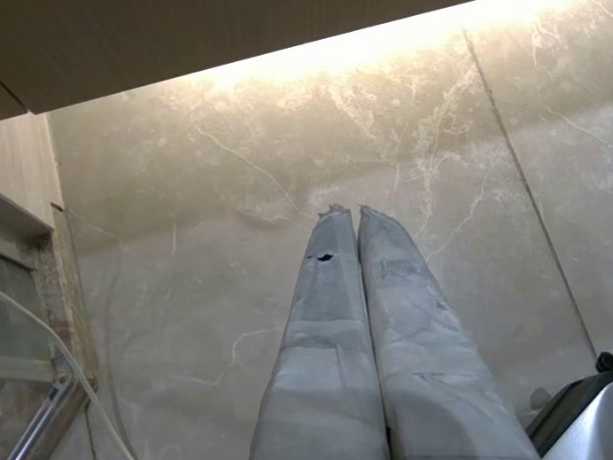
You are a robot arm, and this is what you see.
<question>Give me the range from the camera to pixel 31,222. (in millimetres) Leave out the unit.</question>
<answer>618</answer>
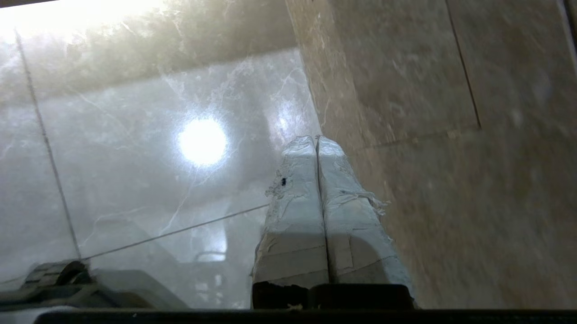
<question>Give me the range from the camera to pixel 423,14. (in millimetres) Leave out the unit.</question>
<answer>294</answer>
